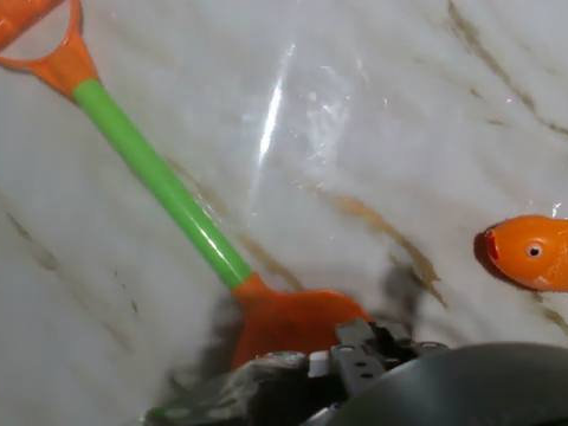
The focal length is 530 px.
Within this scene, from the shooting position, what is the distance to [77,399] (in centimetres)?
35.7

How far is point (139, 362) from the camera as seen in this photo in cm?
35.8

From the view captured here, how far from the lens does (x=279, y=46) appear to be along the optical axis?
0.357 m

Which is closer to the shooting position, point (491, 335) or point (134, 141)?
point (134, 141)

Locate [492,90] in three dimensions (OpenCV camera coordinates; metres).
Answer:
(0.141, -0.083, 0.367)

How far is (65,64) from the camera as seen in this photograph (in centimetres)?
34.6

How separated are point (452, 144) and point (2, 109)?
0.978 feet

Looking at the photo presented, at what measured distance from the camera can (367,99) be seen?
0.362 m

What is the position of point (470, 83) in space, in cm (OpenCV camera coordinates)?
(12.6, -8.7, 36.6)

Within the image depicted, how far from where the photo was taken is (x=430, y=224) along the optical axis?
367 mm

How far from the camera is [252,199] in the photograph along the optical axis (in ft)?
1.179

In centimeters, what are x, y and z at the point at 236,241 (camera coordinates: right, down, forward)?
(-3.2, 2.0, 35.9)

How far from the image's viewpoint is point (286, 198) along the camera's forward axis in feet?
1.183

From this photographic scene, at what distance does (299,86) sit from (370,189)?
0.084m

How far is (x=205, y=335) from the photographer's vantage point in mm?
360

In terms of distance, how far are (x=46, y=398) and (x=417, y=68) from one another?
0.332 m

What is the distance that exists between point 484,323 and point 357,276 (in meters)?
0.094

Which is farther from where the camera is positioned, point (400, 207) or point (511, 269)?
point (400, 207)

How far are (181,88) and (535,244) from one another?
0.245 m

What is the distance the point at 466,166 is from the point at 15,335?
32.2 centimetres
